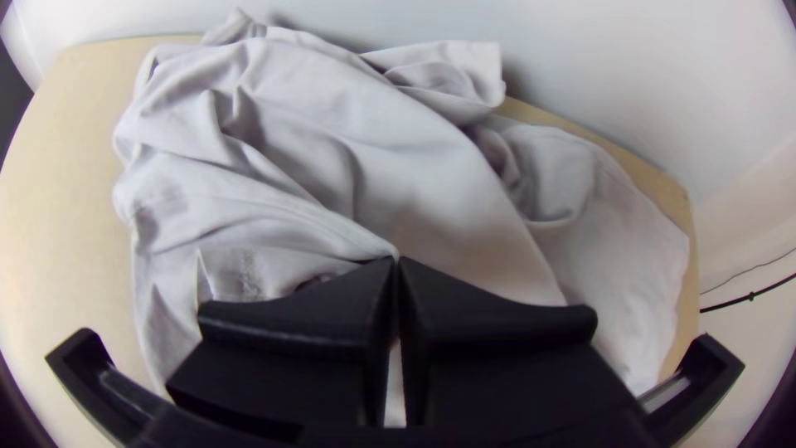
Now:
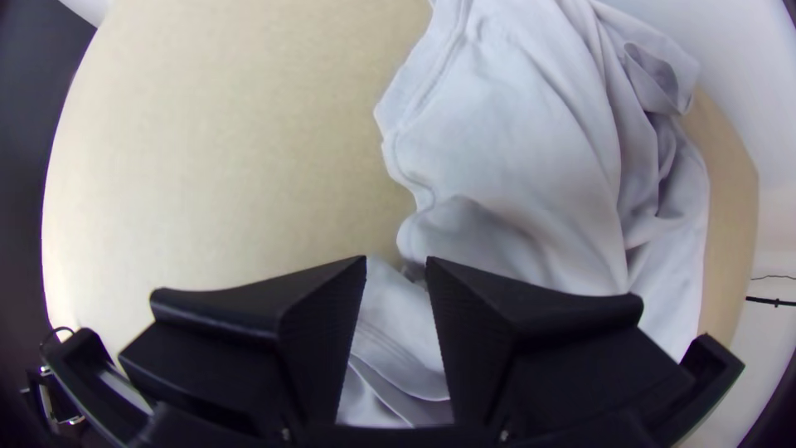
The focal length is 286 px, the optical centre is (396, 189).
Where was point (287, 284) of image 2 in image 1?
on the gripper
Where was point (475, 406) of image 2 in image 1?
on the gripper
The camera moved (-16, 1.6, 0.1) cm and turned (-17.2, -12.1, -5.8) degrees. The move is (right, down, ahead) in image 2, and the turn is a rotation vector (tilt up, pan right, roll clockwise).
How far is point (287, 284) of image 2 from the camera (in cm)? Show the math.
In image 1: it moves with the camera, so can't triangulate
Depth ≈ 6.0 cm
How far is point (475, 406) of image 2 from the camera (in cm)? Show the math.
In image 1: it moves with the camera, so can't triangulate
Depth ≈ 5.3 cm
